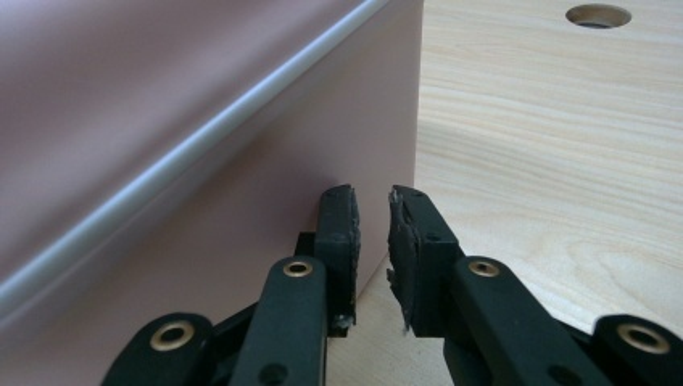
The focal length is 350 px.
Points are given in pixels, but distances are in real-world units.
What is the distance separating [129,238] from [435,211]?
0.07m

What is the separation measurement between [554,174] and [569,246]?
49 millimetres

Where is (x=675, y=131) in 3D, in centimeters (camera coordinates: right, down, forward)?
(20.2, -3.8, 20.9)

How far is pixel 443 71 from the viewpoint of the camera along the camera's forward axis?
284 millimetres

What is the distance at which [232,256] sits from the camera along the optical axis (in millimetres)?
82

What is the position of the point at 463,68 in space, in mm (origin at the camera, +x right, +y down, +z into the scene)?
(100, -102, 282)

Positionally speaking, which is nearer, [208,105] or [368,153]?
[208,105]

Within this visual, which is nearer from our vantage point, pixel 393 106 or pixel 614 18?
pixel 393 106

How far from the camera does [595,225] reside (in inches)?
6.95

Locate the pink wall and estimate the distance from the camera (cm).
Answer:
(266,184), 8.3 cm

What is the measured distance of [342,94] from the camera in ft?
0.31

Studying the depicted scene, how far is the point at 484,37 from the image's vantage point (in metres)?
0.31

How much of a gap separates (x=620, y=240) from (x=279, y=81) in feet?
0.60

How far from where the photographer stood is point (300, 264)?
0.07 m

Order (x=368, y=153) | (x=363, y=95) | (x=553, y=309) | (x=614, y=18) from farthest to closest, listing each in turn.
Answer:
(x=614, y=18), (x=553, y=309), (x=368, y=153), (x=363, y=95)

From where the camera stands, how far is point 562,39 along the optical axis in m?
0.29

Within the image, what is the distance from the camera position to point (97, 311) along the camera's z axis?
61mm

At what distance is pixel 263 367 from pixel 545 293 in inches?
6.02
